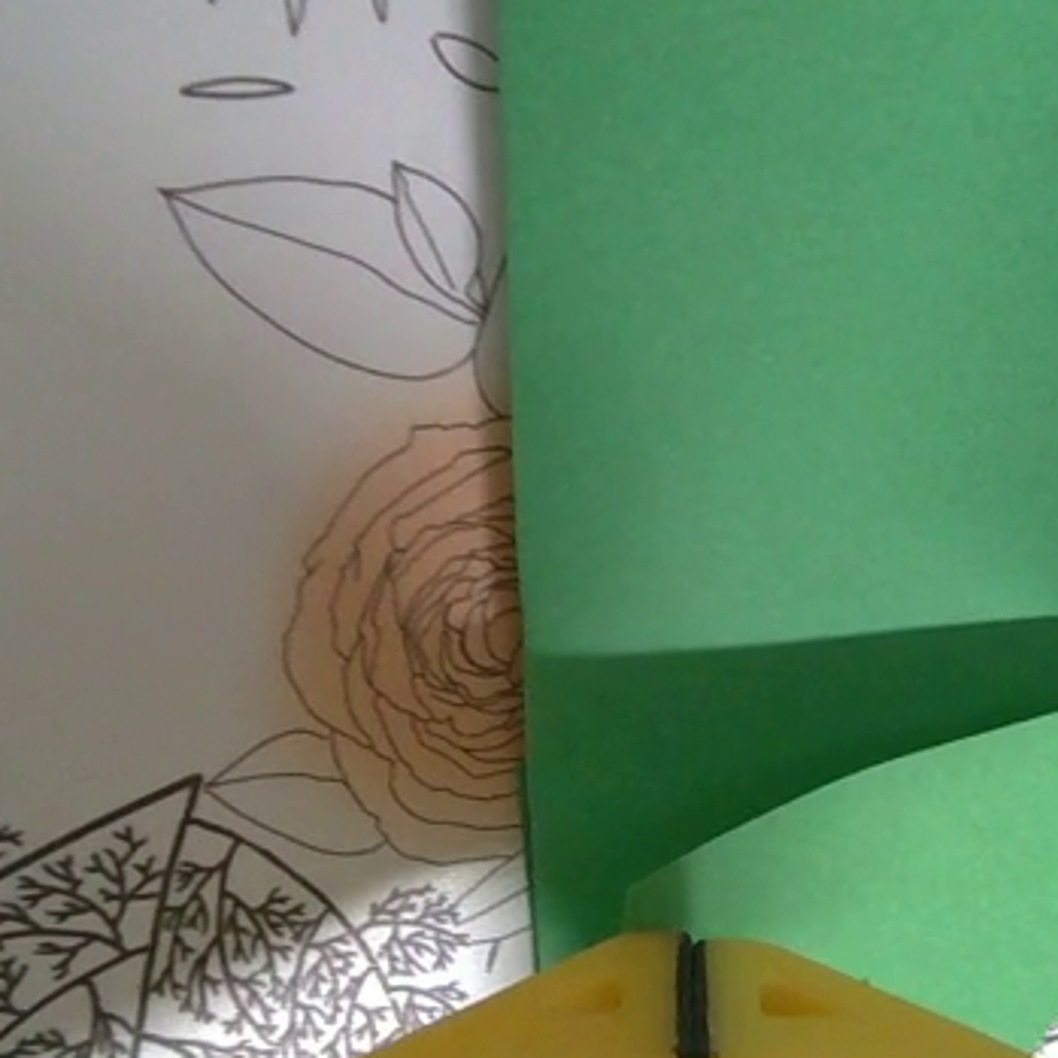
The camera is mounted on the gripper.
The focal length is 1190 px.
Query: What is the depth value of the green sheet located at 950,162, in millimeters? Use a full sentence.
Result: The camera sees the green sheet located at 950,162 at a depth of 113 mm.
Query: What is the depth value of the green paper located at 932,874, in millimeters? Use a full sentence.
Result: The camera sees the green paper located at 932,874 at a depth of 126 mm.
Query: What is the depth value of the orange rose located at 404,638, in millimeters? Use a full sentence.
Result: The camera sees the orange rose located at 404,638 at a depth of 102 mm.
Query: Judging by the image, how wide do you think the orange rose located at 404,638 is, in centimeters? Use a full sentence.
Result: The real width of the orange rose located at 404,638 is roughly 2.0 cm.
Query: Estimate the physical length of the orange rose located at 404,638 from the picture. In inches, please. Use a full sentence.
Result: The physical length of the orange rose located at 404,638 comes to roughly 1.4 in.
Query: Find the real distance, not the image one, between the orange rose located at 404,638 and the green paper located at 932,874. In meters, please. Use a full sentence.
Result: The distance of the orange rose located at 404,638 from the green paper located at 932,874 is about 0.062 m.
